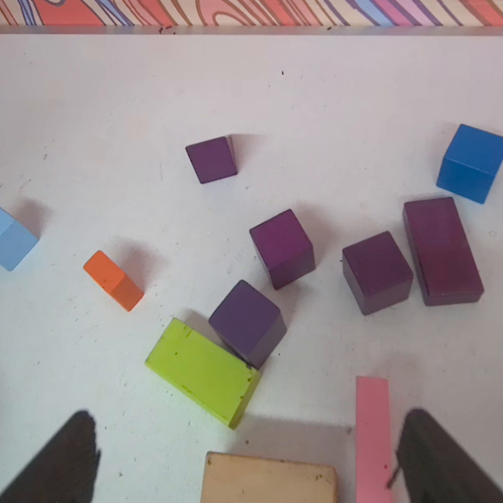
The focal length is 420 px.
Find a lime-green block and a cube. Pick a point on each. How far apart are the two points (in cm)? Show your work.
Lime-green block: pixel (201, 369), depth: about 23.8 cm
Cube: pixel (247, 320), depth: about 23.3 cm
Gap across the image: about 3.7 cm
Depth gap = 23.8 - 23.3 = 0.5 cm
Straight-line distance = sqrt(gap across the image^2 + depth gap^2) = sqrt(3.7^2 + 0.5^2) = 3.7 cm
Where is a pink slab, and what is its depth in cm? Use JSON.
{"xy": [374, 461], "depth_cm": 18.8}
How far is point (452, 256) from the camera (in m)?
0.244
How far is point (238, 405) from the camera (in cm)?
22.5
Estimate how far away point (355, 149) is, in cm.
32.2
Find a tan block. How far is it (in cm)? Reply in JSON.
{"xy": [267, 500], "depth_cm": 18.7}
